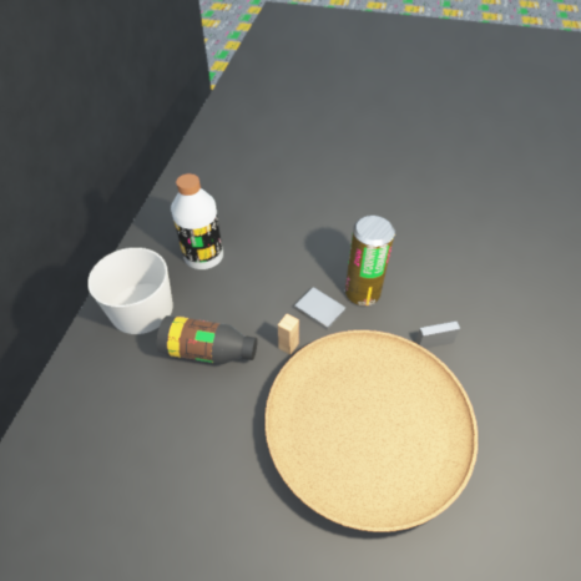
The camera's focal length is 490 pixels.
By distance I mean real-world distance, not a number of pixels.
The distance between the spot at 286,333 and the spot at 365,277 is 0.133 meters.
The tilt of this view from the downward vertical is 39 degrees.
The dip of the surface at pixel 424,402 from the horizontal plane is 0 degrees.
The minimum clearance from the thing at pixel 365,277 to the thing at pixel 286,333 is 0.104 meters.
